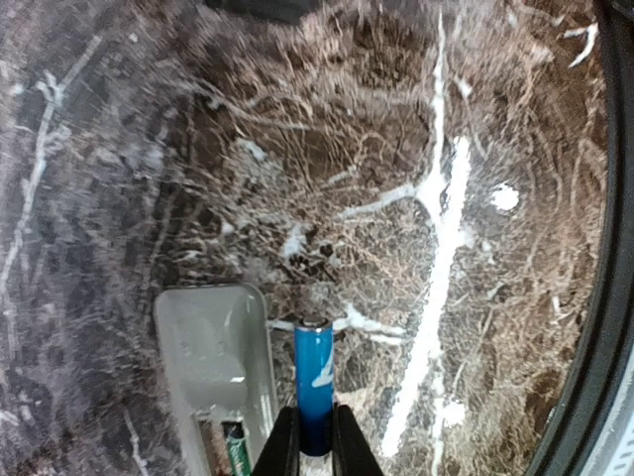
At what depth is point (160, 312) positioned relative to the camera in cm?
13.6

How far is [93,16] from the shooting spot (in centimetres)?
15.3

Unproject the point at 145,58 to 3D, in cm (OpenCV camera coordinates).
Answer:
(-8.8, -9.8, 15.2)

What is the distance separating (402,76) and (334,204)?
7.2 centimetres

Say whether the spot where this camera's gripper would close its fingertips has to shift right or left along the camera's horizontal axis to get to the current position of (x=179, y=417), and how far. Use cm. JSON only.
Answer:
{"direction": "left", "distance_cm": 6.2}

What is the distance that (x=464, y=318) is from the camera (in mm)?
147

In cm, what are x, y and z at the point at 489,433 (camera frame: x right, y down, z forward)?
(10.0, 10.7, 14.7)

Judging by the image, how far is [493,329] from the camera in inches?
5.78

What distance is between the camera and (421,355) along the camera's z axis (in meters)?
0.148

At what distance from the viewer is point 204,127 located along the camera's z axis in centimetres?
15.1

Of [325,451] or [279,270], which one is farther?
[279,270]

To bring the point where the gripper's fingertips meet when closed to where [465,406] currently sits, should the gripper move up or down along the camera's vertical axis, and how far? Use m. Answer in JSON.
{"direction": "down", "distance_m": 0.031}

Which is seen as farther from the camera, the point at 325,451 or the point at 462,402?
the point at 462,402

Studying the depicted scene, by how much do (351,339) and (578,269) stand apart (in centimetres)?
13.1

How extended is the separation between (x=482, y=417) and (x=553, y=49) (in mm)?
214

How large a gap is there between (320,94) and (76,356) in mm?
192

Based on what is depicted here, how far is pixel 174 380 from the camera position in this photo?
13.2 centimetres

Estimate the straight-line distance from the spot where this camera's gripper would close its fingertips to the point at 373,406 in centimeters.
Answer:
7.0

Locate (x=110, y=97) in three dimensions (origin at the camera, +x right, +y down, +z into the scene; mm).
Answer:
(-108, -77, 153)

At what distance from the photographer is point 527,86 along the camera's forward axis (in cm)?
14.4

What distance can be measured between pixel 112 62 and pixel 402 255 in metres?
0.187

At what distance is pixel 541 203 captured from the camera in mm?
145

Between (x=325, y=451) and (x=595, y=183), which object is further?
(x=595, y=183)

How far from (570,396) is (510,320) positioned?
0.075m

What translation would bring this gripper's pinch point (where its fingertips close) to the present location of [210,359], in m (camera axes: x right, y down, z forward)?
(-0.043, -0.005, 0.037)
